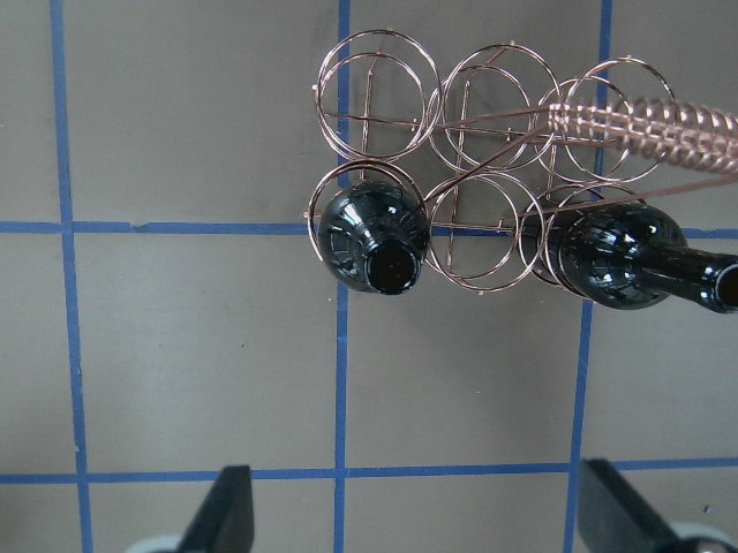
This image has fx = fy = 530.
Input: Tell me the distance from the viewpoint to pixel (490, 494).
(a) 0.99 metres
(b) 0.54 metres
Output: b
Input: distance from camera to pixel (284, 61)?
(a) 0.24 metres
(b) 0.46 metres
Output: b
Input: is pixel (462, 228) closer than 0.3 metres to the camera
(a) Yes
(b) No
Output: b
Input: am i right that pixel (324, 77) is further from camera than pixel (626, 440)
(a) Yes
(b) No
Output: b
Input: Depth to pixel (185, 294), please.
(a) 0.23 metres
(b) 0.49 metres
(c) 1.02 metres
Output: b
Input: How far is pixel (444, 293) from where the picture was taken?
(a) 0.50 metres
(b) 0.32 metres
(c) 1.24 metres
(d) 0.79 metres
Output: a
Input: What is the true 3D distance from pixel (462, 228) to pixel (444, 293)? A rough figure will do.
Output: 0.06 metres
